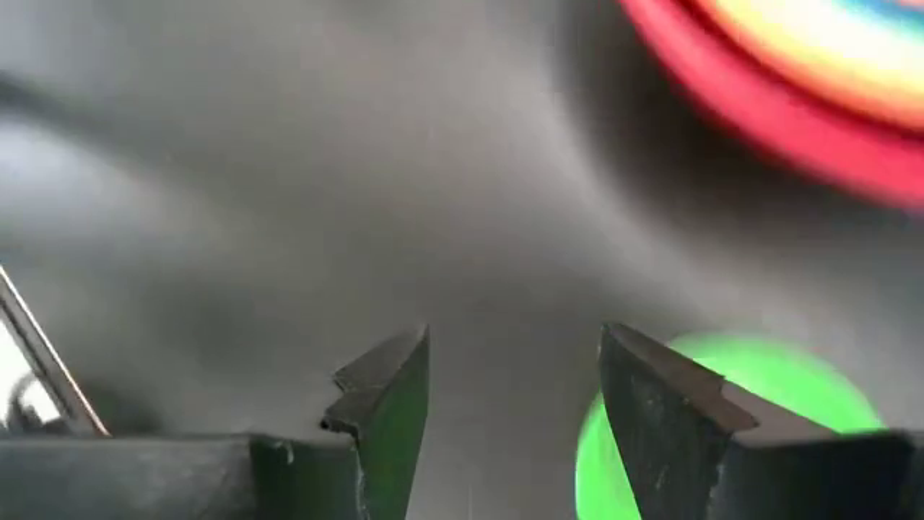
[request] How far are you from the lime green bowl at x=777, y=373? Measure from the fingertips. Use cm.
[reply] 18.9
